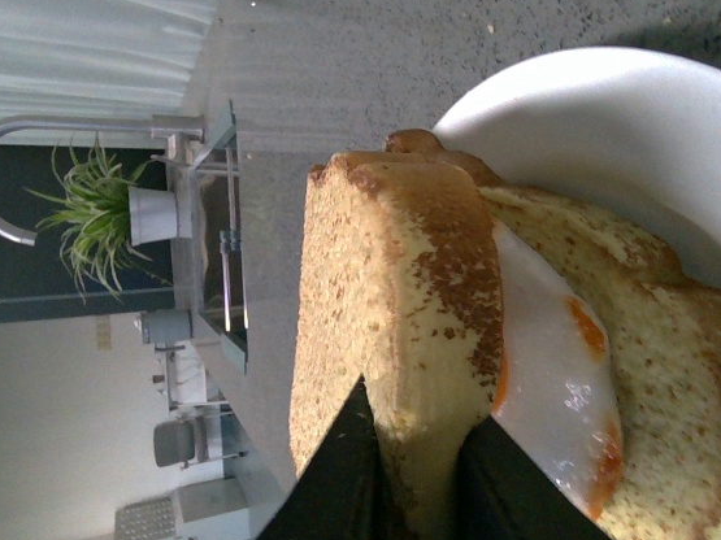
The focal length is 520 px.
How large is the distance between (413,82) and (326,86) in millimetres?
131

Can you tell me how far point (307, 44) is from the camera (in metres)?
0.408

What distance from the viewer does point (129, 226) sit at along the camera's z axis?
148.9 cm

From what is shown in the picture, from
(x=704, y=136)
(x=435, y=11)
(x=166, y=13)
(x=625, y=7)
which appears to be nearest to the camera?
(x=704, y=136)

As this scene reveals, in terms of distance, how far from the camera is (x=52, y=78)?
1.014 metres

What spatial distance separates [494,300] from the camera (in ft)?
0.259

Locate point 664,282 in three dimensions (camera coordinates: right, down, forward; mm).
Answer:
(67, 3, 115)

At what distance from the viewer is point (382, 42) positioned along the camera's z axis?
0.947ft

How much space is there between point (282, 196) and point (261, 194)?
8.0 centimetres

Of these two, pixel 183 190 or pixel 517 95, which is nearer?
pixel 517 95

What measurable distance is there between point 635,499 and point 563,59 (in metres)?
0.106

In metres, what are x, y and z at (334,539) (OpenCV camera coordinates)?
(-0.003, 0.032, 0.060)

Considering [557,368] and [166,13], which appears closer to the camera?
[557,368]

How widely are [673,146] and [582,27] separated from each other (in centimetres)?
7.4

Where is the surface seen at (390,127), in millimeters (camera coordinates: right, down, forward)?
(17, -80, 292)

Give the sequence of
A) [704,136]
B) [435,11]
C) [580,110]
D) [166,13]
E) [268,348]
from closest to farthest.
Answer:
[704,136]
[580,110]
[435,11]
[268,348]
[166,13]

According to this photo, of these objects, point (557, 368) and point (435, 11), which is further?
point (435, 11)

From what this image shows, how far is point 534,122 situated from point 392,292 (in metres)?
0.086

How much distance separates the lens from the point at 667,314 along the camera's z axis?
111 millimetres

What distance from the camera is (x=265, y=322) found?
625 millimetres

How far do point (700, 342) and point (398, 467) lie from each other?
7.2 centimetres

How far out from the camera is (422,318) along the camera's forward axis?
7.7 cm

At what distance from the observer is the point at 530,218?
14.0 cm
